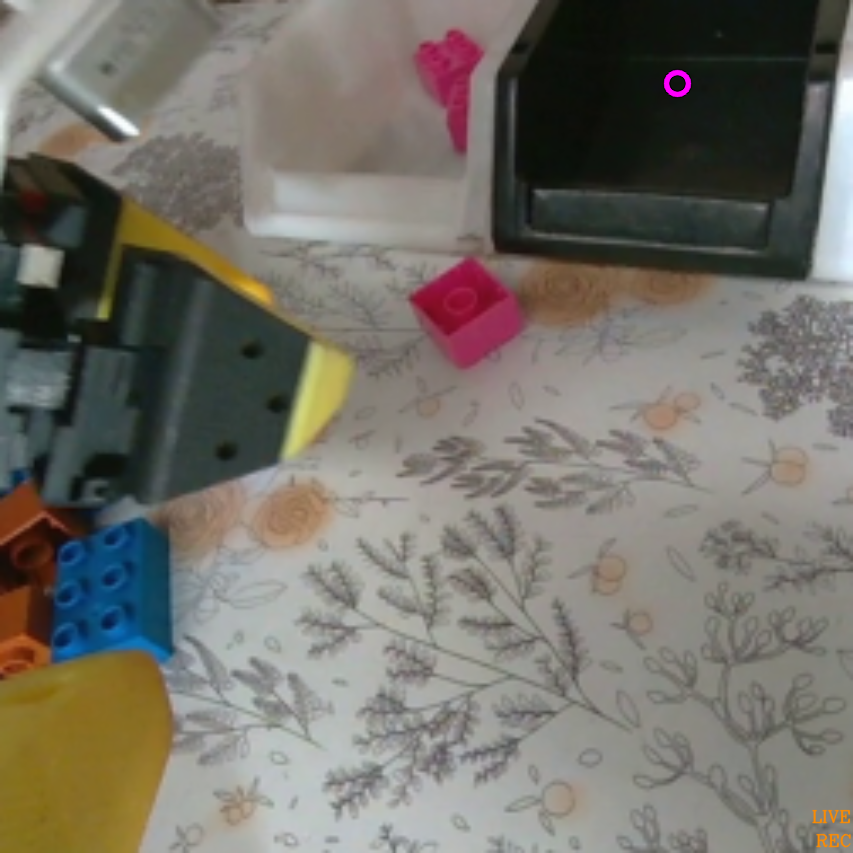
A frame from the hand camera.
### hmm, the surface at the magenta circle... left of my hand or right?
right

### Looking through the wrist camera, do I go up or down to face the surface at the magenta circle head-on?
up

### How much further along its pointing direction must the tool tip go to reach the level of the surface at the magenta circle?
361 mm

